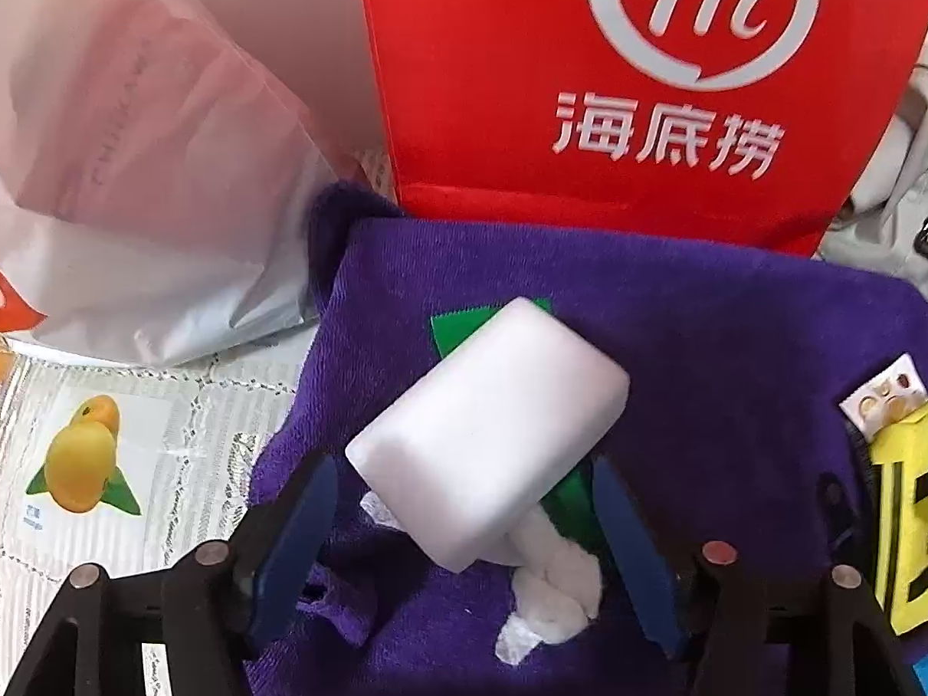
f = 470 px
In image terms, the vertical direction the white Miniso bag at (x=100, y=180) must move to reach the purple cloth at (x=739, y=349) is down.
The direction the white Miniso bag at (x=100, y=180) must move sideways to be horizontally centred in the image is right.
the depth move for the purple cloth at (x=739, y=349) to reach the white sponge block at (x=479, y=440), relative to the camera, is closer
